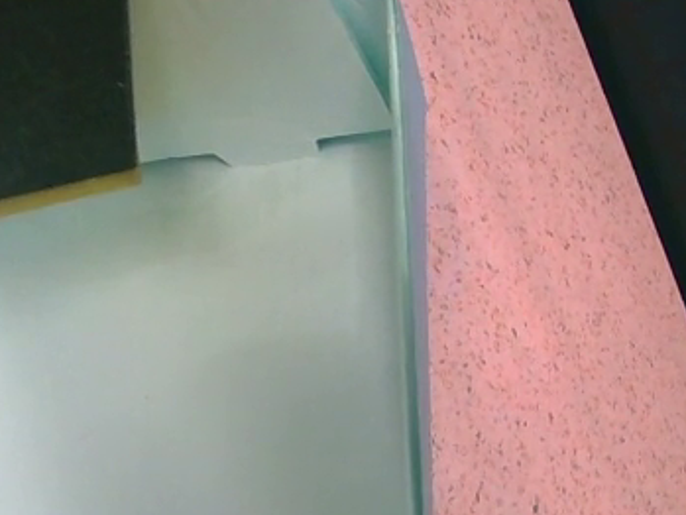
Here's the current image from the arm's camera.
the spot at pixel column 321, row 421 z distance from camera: 14 cm.
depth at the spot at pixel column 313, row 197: 16 cm.
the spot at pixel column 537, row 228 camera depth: 35 cm.
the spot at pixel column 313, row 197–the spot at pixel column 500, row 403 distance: 17 cm.
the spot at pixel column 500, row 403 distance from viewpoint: 29 cm.
